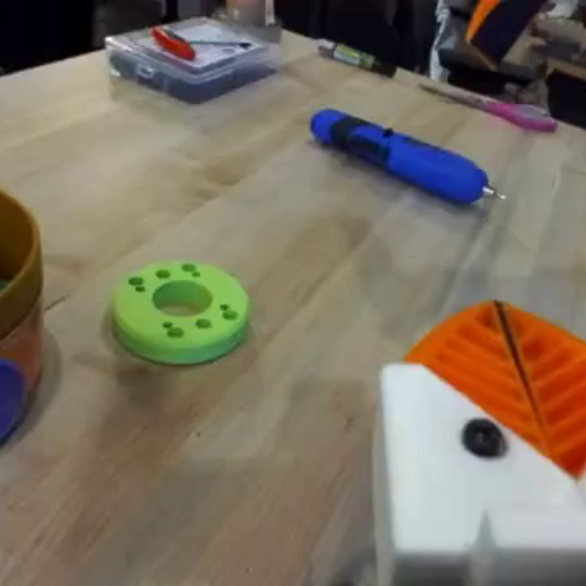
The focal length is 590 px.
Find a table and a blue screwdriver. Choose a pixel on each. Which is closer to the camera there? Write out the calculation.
Table: pixel (275, 244), depth ≈ 49.8 cm
Blue screwdriver: pixel (396, 155), depth ≈ 61.7 cm
Depths: 49.8 < 61.7
Closer: table
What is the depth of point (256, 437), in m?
0.342
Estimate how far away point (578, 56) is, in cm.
187.8
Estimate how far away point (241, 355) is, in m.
0.390
